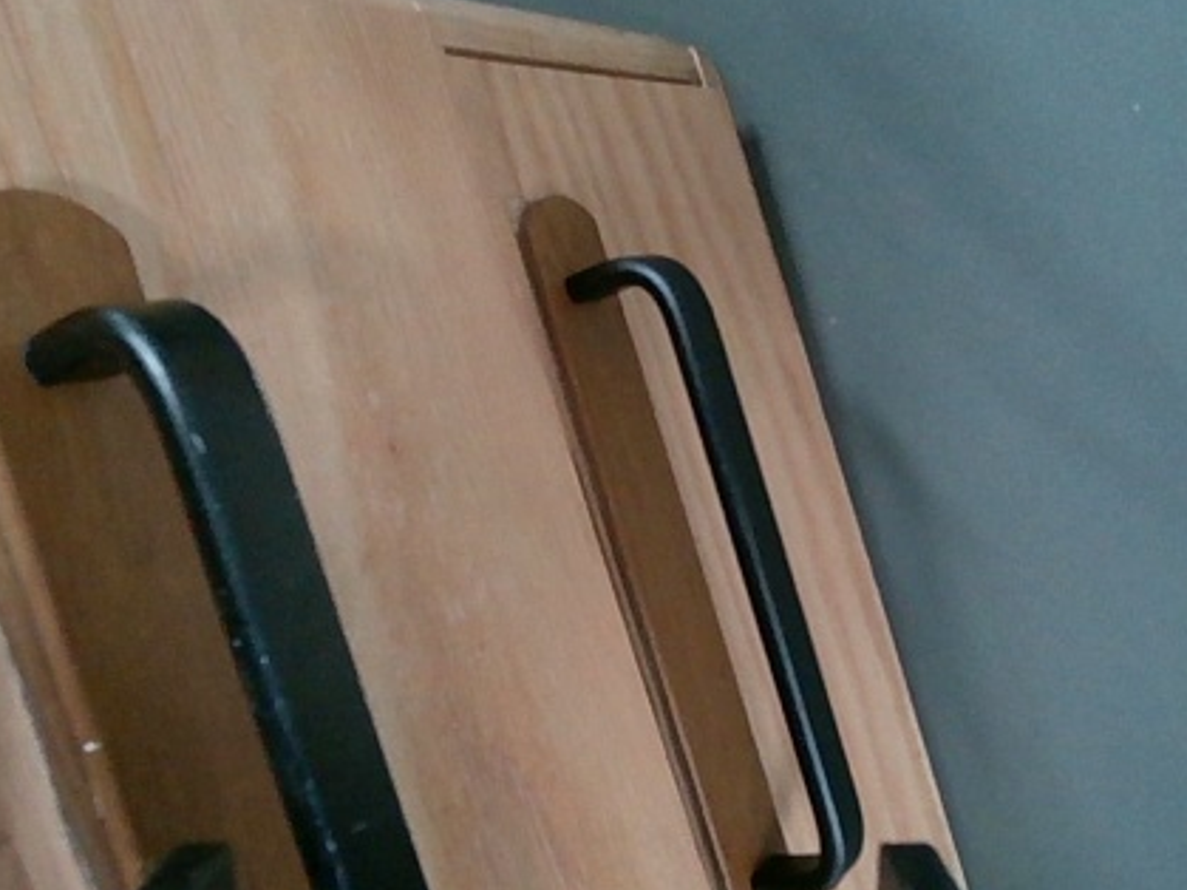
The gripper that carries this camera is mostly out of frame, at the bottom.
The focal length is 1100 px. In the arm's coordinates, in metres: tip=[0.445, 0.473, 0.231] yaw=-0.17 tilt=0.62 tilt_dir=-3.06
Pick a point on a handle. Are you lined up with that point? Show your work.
Handle: pixel (786, 877)
Going straight down, the gripper lands at: (1031, 469)
Offset right in the picture ~ -0.019 m
Offset up in the picture ~ -0.079 m
Picture right, in the arm's axes = (cos(yaw), sin(yaw)) = (cos(-0.17), sin(-0.17)) = (0.986, -0.169)
Picture up, in the arm's axes = (-sin(yaw), cos(yaw)) = (0.169, 0.986)
Move = offset right * picture right + offset up * picture up = -0.019 * (0.986, -0.169) + (-0.079) * (0.169, 0.986) = (-0.032, -0.075) m
Goal = tip + move = (0.445, 0.473) + (-0.032, -0.075) = (0.413, 0.398) m
Length of the move = sqrt((-0.032)**2 + (-0.075)**2) = 0.082 m
Lined up (within 0.02 m)? 0.082 >= 0.02, so no
